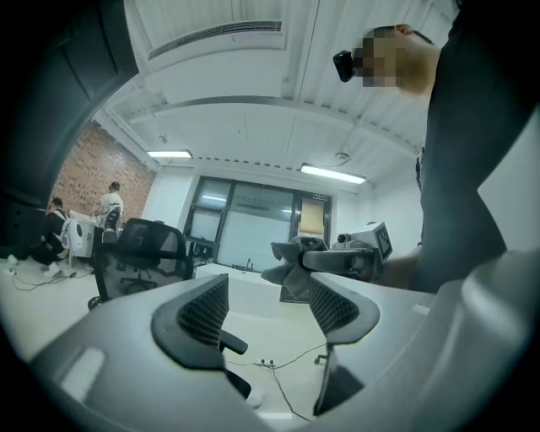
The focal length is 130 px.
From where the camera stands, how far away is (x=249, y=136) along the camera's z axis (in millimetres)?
2121

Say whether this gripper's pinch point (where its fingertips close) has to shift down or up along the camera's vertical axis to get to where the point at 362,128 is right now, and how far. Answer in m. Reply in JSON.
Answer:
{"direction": "up", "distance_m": 1.207}

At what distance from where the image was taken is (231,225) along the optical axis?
3.043 m

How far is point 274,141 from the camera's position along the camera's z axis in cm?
216.3

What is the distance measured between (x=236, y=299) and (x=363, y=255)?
224.8 centimetres

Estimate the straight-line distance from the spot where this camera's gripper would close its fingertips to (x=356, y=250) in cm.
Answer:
15.3

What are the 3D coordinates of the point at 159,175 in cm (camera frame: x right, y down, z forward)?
(-317.5, -110.4, 293.9)

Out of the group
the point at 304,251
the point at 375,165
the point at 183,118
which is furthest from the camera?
the point at 375,165

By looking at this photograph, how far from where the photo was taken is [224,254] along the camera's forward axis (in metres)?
2.840

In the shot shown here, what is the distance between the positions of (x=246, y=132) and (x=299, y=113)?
1.042 meters

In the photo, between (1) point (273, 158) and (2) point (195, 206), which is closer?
(1) point (273, 158)

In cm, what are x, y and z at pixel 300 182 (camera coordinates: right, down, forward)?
(75.3, -73.6, 298.0)

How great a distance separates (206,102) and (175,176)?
2.419 m

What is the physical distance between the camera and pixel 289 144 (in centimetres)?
218.2

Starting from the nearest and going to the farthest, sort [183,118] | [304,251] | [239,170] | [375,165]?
[304,251] < [183,118] < [375,165] < [239,170]

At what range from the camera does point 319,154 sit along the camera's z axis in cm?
226.7

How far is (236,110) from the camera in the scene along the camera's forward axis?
56.11 inches

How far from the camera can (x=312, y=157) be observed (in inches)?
93.90

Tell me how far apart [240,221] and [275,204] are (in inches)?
37.97

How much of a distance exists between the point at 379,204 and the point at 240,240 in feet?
10.829

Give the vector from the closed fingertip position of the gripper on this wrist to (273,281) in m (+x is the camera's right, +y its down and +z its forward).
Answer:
(-0.002, 0.050, 0.069)

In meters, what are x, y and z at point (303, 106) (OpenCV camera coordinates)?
(0.433, -1.368, 1.327)

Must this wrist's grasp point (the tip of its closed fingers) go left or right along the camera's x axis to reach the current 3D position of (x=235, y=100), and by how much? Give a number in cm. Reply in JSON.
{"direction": "left", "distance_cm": 44.6}

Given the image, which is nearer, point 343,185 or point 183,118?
point 183,118

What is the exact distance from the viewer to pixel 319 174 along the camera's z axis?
82.85 inches

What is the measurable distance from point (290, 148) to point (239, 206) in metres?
1.841
